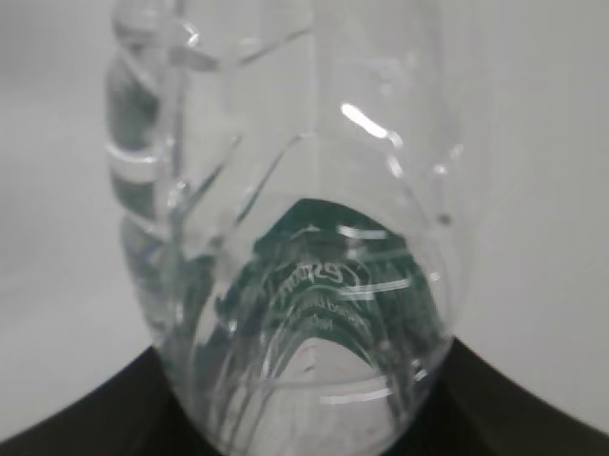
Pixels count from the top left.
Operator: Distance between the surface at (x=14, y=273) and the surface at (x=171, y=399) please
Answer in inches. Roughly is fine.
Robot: 7 inches.
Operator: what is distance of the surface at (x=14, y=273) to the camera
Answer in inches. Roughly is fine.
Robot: 9 inches.
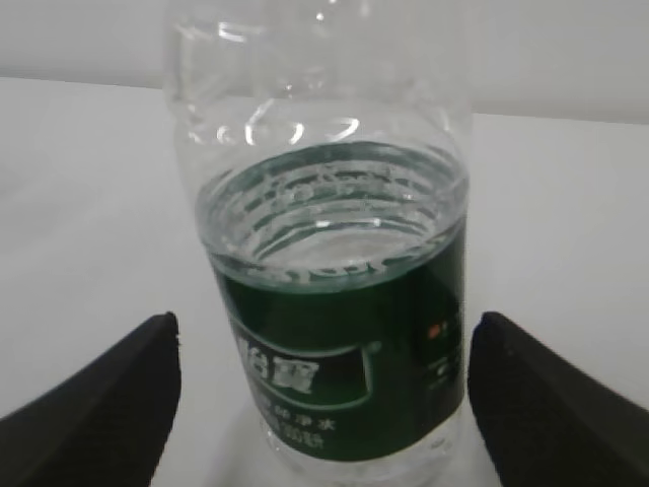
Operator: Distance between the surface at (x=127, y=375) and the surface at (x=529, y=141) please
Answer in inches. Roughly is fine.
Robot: 11 inches.
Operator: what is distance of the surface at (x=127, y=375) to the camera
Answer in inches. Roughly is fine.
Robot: 4 inches.
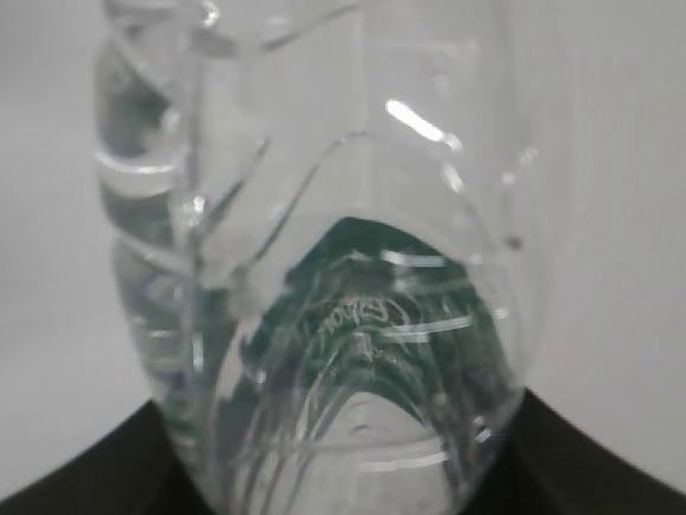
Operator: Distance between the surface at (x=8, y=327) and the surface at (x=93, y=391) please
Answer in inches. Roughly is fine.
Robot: 3 inches.
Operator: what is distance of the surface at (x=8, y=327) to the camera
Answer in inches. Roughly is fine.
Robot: 9 inches.
